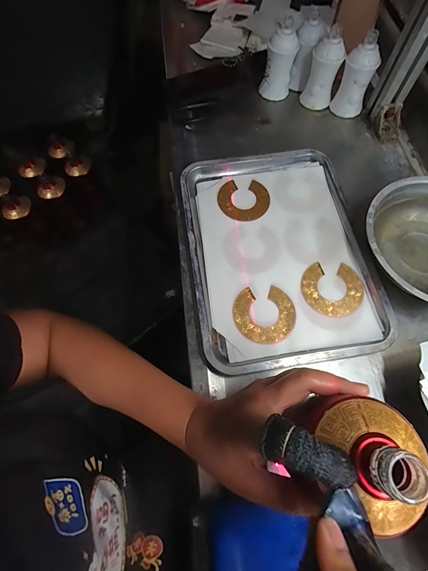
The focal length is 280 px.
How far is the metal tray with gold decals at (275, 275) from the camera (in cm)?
41.9
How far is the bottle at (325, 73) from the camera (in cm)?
51.0
